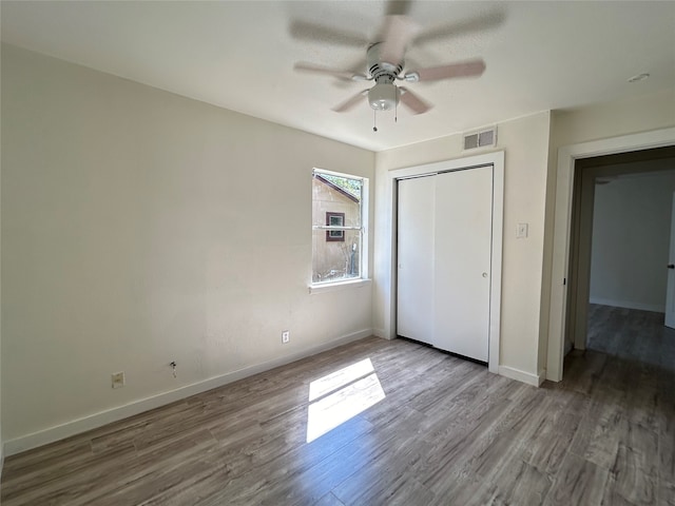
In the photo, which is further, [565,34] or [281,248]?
[281,248]

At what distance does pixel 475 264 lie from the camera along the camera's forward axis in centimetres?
326

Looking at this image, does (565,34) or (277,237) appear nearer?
(565,34)

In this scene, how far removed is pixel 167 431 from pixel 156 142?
215 centimetres

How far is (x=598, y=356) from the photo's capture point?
3510 millimetres

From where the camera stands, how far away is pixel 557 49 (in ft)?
5.81

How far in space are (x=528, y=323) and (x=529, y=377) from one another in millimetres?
513

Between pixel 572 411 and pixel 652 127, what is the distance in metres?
2.35

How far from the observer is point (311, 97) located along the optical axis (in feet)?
7.94

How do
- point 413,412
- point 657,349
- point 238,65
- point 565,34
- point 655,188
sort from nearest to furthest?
point 565,34 → point 238,65 → point 413,412 → point 657,349 → point 655,188

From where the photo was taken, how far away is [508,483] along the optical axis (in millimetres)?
1715

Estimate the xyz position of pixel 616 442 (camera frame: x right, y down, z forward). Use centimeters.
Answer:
(189, 128, 205)

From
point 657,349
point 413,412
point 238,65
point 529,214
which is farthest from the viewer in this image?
point 657,349

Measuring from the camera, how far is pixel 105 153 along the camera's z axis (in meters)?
2.14

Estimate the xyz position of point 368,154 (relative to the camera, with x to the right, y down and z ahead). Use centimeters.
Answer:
(42, -132, 405)

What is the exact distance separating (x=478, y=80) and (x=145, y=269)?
111 inches

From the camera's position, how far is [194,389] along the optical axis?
8.64ft

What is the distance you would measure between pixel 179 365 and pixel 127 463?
0.77 metres

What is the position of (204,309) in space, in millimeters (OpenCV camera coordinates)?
(-1169, 494, 2650)

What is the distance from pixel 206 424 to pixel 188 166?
2.03 m

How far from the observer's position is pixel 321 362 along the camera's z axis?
10.9 feet

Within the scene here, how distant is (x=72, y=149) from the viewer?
6.64ft

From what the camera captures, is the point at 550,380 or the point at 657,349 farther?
the point at 657,349
